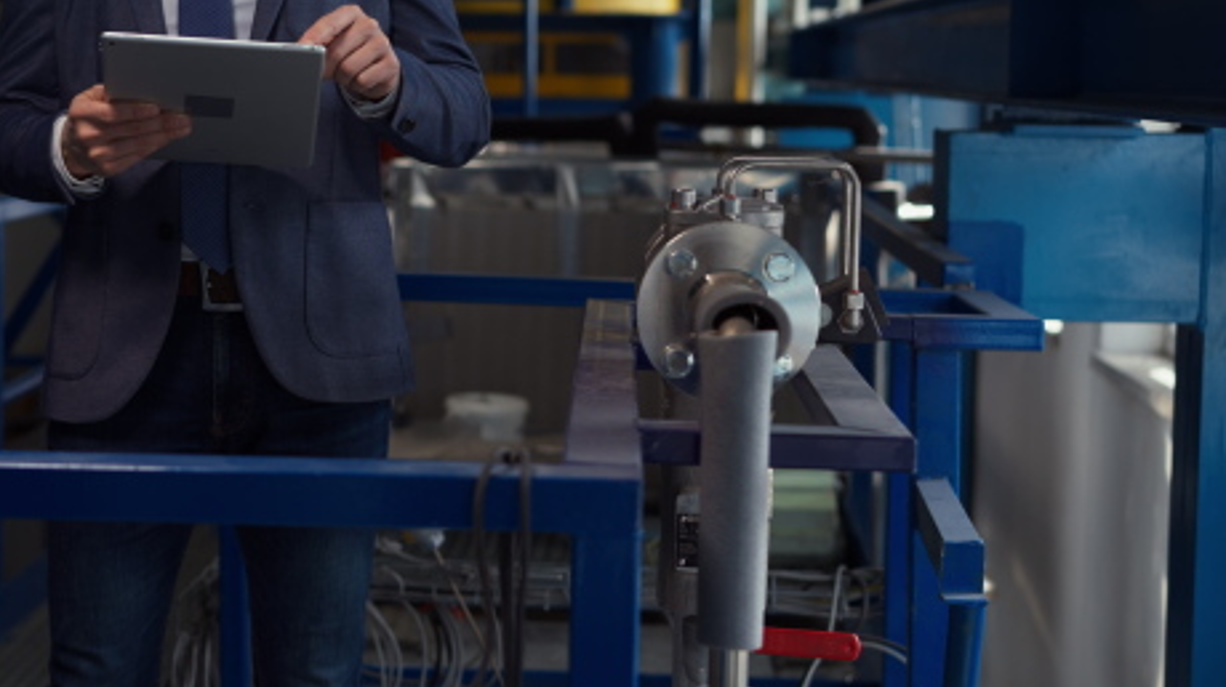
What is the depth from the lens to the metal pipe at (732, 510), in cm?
156.6
